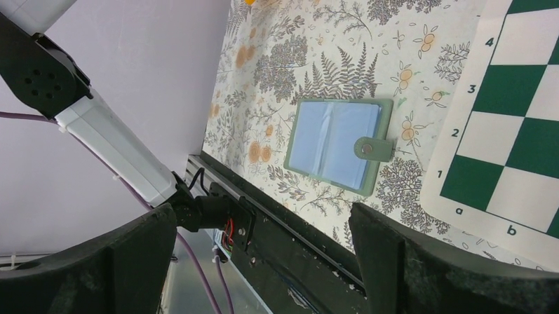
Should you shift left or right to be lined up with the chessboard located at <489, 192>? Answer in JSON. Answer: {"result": "right"}
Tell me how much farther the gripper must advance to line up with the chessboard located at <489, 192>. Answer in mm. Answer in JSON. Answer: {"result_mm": 54}
